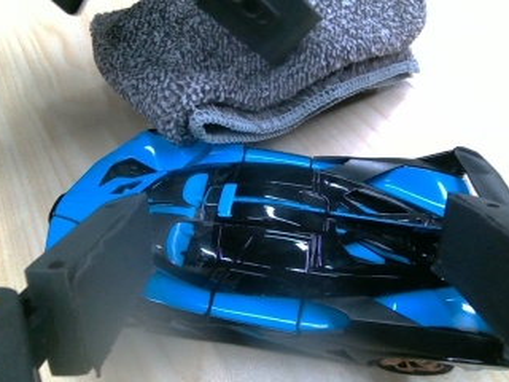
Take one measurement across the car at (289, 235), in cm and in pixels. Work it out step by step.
Actual size ~ 6.3 cm
Edges: (283, 349), (294, 155)
Size in pixels = sqrt((294 - 283)**2 + (349 - 155)**2) = 194 px
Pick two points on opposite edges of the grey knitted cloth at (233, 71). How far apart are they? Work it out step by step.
Actual size ~ 14.7 cm
Edges: (101, 71), (415, 71)
Size in pixels = 415 - 101 = 314 px
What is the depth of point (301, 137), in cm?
16.4
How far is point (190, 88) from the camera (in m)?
0.12
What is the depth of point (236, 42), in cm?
12.7
